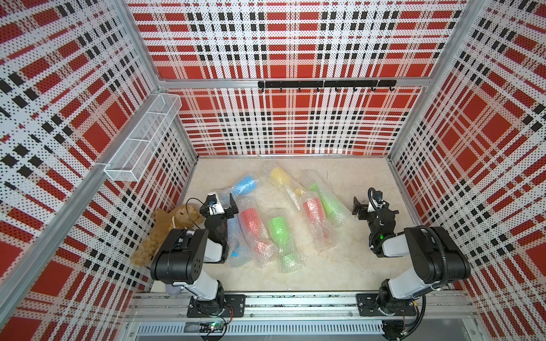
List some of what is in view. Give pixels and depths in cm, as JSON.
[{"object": "aluminium base rail", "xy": [268, 315], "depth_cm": 74.4}]
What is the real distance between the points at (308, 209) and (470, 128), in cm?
66.2
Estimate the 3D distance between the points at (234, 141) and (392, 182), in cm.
91.2
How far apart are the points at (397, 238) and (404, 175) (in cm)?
65.7
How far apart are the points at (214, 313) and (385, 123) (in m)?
1.15
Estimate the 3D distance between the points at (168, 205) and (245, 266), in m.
0.49
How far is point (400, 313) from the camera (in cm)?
72.9
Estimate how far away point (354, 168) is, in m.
1.20
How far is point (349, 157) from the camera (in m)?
1.28
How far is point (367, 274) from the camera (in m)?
0.82
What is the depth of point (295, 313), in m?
0.74
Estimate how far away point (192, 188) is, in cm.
111.1
